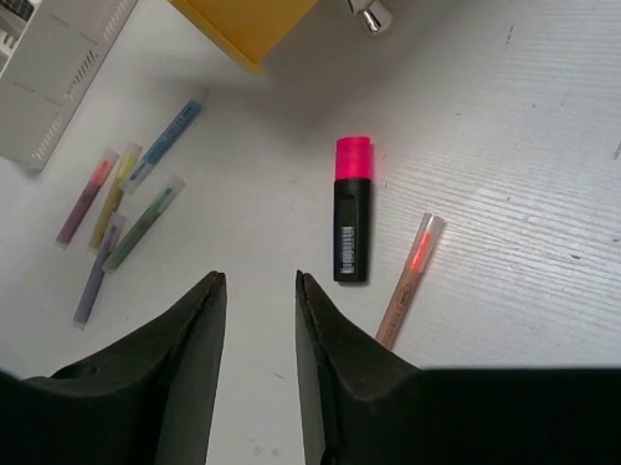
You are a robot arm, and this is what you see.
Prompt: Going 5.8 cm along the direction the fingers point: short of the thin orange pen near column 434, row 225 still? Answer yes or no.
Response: yes

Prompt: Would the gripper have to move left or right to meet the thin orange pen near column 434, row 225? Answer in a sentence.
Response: To grasp the thin orange pen near column 434, row 225, the jaws have to slide right.

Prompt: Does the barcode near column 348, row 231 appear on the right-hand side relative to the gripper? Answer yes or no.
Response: yes

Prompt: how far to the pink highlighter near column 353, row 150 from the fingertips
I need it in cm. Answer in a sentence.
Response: The separation between the fingertips and the pink highlighter near column 353, row 150 measures 22.1 cm.

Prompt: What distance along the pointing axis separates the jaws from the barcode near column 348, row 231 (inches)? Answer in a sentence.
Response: To be level with the barcode near column 348, row 231, the gripper must still advance 5.2 in.

